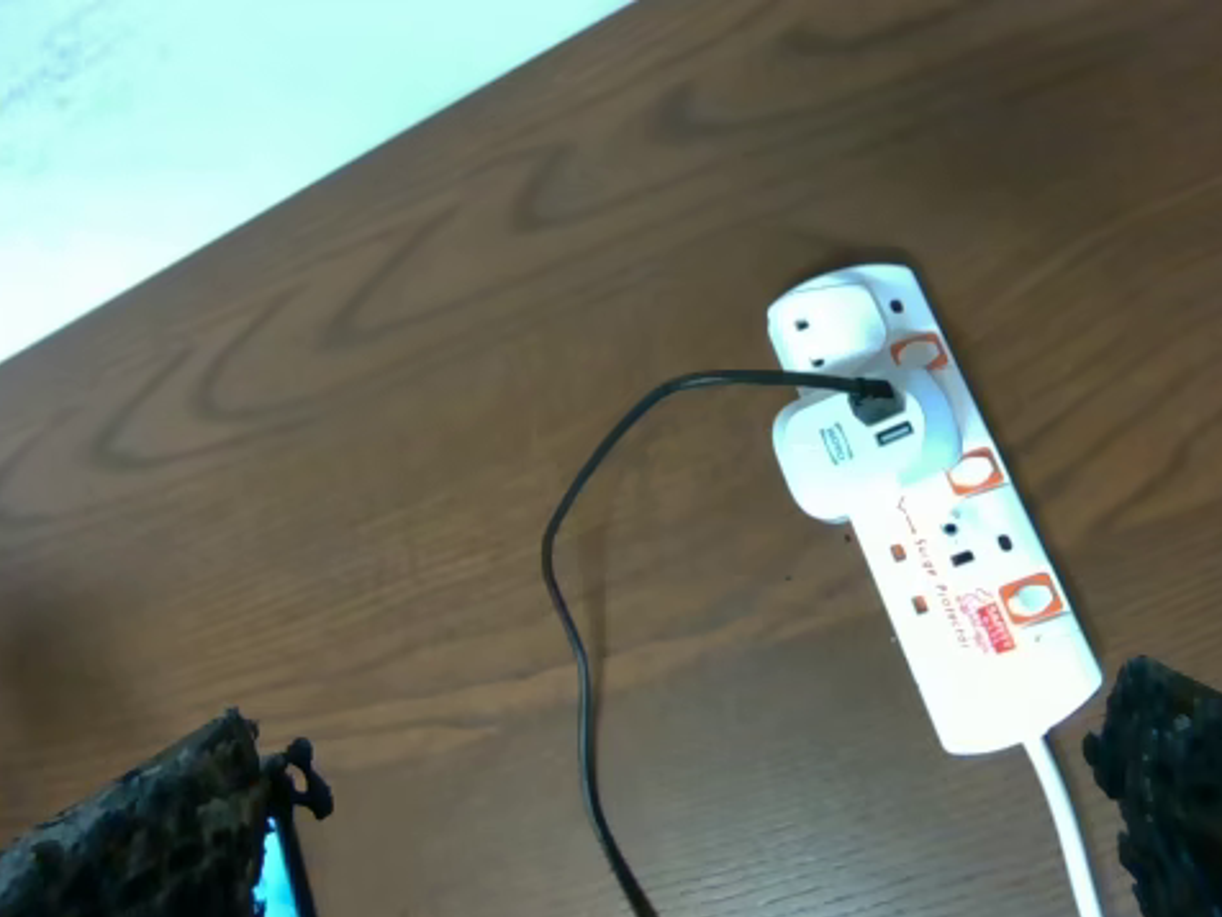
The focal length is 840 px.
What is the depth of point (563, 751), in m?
0.404
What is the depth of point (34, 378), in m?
0.584
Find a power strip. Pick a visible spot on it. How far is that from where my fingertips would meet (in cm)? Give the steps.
Where the fingertips would meet: pixel (650, 764), depth ≈ 9.5 cm
Power strip: pixel (897, 471), depth ≈ 32.1 cm
Ahead = object depth - fingertip depth = 32.1 - 9.5 = 22.6 cm
Right of the fingertips ≈ 9.5 cm
Down from the fingertips ≈ -3.0 cm
Distance = √(ahead² + right² + down²) = √(22.6² + 9.5² + (-3.0)²) = 24.7 cm
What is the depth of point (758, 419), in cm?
40.1
